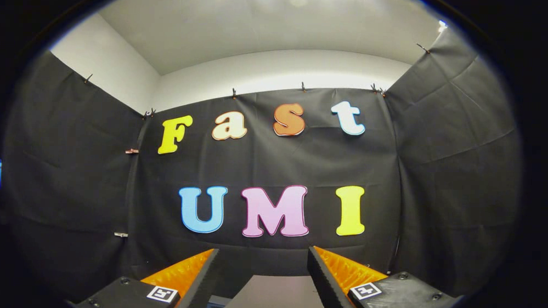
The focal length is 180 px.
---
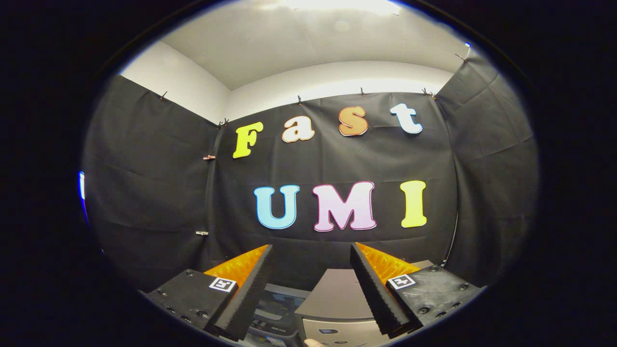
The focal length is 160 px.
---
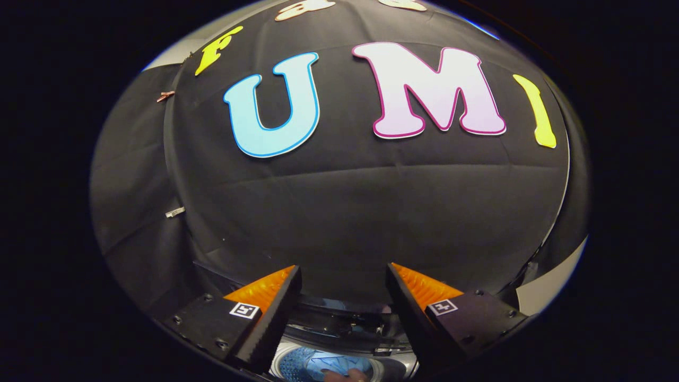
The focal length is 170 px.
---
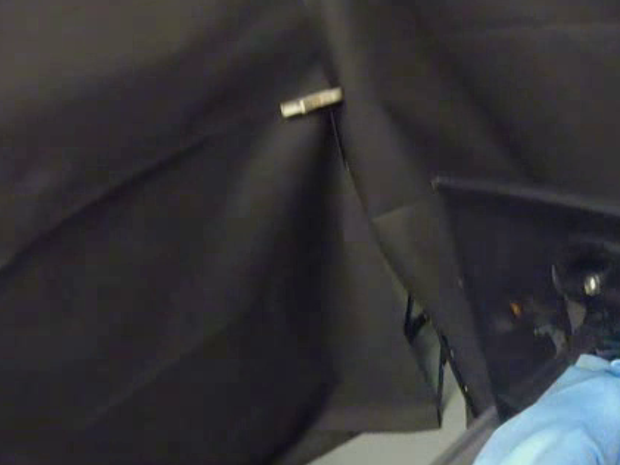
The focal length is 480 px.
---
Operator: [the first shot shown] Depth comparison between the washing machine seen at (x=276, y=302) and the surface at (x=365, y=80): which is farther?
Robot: surface at (x=365, y=80)
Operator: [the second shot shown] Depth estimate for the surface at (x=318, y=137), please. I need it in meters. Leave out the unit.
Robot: 0.99
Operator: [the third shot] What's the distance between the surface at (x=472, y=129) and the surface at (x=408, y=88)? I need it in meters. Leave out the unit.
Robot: 0.17
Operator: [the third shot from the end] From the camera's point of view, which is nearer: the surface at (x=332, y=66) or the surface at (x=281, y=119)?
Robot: surface at (x=281, y=119)
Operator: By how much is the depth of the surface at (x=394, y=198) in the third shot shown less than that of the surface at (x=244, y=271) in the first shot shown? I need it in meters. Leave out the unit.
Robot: 0.35
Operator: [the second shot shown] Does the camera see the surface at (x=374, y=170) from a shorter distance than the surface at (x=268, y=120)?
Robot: yes
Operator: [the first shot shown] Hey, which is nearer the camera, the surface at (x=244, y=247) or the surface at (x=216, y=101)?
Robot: surface at (x=244, y=247)
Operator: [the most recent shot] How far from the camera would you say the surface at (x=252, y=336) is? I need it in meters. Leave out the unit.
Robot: 0.92
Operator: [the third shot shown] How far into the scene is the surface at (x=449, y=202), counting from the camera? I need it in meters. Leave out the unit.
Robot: 0.34
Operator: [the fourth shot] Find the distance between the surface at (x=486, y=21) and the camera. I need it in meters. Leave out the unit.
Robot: 0.53
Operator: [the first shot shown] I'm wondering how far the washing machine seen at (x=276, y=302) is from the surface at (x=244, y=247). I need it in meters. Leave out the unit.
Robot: 0.54
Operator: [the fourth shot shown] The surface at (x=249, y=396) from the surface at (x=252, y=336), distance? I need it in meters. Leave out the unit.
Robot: 0.15
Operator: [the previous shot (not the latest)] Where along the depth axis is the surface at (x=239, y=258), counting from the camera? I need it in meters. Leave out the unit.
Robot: 0.61
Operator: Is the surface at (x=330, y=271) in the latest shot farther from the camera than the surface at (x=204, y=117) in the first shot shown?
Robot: no
